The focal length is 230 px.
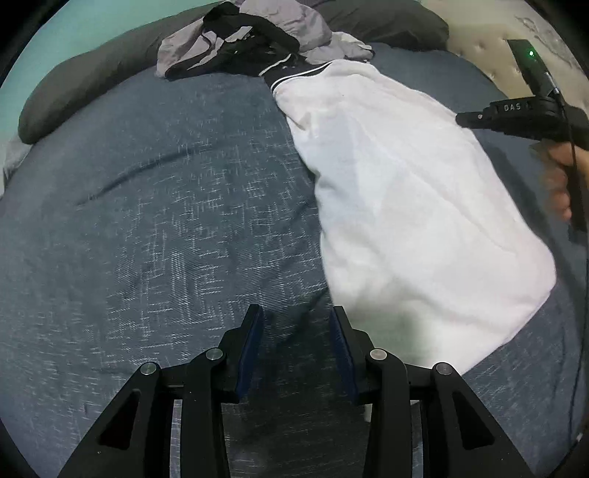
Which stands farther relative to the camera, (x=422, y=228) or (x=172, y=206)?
(x=172, y=206)

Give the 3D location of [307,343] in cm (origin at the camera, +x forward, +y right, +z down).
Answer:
(15.0, 1.0, 6.6)

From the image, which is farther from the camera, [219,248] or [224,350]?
[219,248]

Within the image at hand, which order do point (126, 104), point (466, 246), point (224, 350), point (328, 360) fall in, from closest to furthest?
point (224, 350), point (466, 246), point (328, 360), point (126, 104)

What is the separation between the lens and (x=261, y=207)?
0.628ft

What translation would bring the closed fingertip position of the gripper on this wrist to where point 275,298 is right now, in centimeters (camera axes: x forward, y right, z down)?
(3.3, -1.3, 0.1)

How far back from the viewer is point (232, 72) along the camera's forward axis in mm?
286

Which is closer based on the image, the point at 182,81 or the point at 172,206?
the point at 172,206

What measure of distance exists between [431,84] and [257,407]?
1.676 feet

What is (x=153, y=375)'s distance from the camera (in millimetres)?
61

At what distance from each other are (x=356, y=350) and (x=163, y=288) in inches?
6.00

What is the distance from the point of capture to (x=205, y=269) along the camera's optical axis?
168 mm

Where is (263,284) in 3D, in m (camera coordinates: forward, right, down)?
(0.166, -0.023, 0.025)

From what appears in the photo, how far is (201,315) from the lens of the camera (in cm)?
15.3

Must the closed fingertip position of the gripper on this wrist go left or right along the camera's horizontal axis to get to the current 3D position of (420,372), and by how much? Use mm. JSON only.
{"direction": "right", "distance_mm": 49}

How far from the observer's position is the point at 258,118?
24.0 cm

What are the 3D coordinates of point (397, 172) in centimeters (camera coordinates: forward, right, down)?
(13.8, 7.0, -5.3)

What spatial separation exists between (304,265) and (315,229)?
3.2 centimetres

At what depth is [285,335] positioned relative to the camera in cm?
15.3

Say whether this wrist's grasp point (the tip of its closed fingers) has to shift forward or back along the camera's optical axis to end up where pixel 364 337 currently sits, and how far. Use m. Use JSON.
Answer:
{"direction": "back", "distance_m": 0.041}

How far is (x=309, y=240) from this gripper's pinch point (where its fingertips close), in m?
0.068

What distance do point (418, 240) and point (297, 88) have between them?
22.0 cm

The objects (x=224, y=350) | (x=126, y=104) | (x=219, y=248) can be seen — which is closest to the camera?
(x=224, y=350)

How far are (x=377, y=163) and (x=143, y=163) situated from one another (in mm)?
247

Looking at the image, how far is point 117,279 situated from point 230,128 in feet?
0.666

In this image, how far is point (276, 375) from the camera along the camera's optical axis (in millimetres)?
140

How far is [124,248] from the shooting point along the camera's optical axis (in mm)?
173
